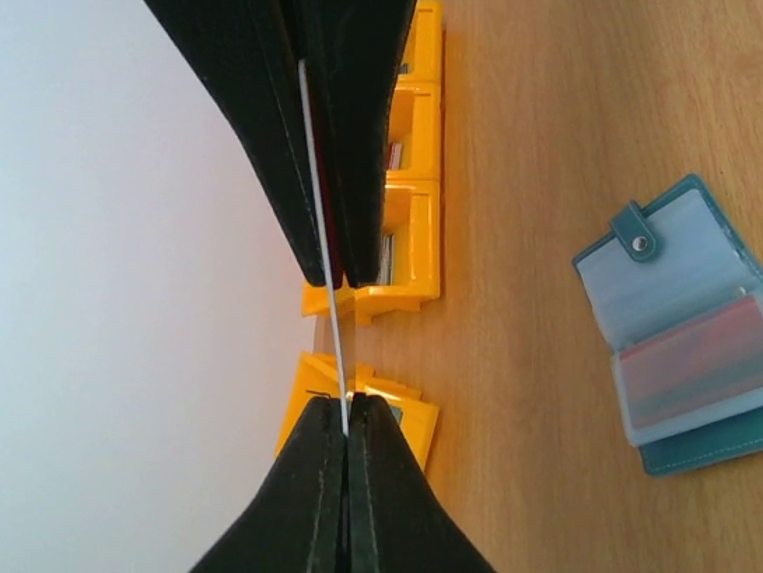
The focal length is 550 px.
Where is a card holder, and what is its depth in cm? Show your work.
Location: (693, 320)
Edges: (656, 200), (734, 455)
Apparent span = √((734 - 656)² + (455 - 200)²) = 267 px
True span ≈ 15.7 cm
Distance from the camera = focal length · true span / apparent span = 550 · 15.7 / 267 = 32.3 cm
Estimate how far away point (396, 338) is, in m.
0.581
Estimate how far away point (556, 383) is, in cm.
39.8
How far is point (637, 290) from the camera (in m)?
0.353
